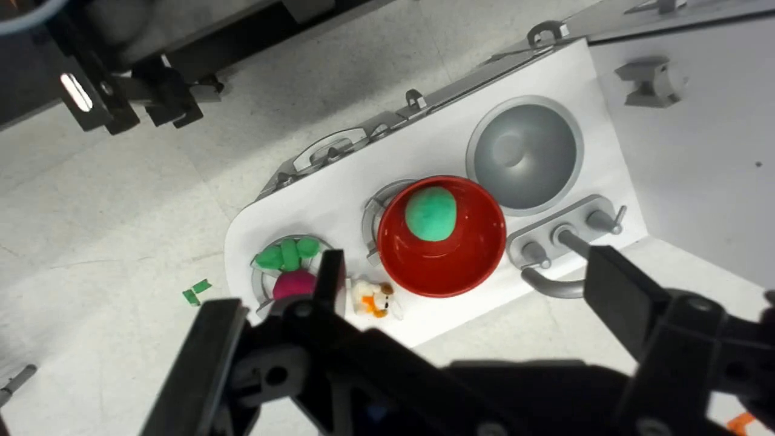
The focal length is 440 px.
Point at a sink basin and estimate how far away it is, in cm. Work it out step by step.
Position in the image: (525, 144)
Edges: (488, 113), (567, 192)
Size in the image = √((567 - 488)² + (192 - 113)²) = 112 px
True size ≈ 15.3 cm
Depth = focal length × true size / size in the image = 440 × 15.3 / 112 = 60.1 cm
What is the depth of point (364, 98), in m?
0.993
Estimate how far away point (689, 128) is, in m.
0.450
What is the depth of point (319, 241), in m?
0.605
